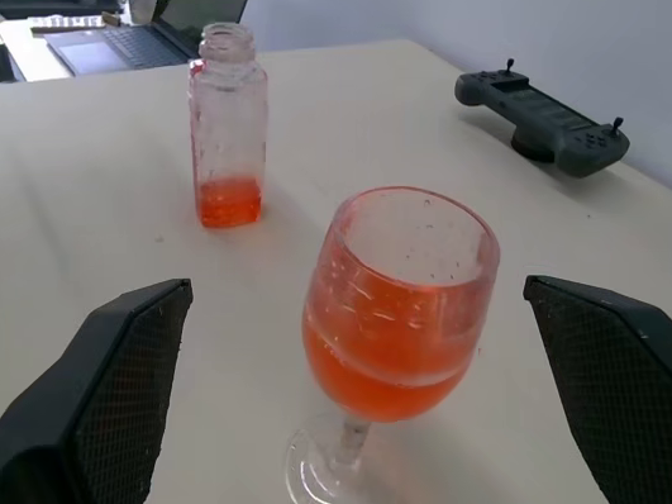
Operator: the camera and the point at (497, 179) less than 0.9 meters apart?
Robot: yep
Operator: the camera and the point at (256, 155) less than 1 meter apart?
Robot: yep
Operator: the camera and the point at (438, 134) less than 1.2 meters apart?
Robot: yep
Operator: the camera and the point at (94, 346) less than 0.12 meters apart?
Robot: yep
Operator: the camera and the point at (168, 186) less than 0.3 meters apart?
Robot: nope
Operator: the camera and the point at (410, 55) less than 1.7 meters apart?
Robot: yep
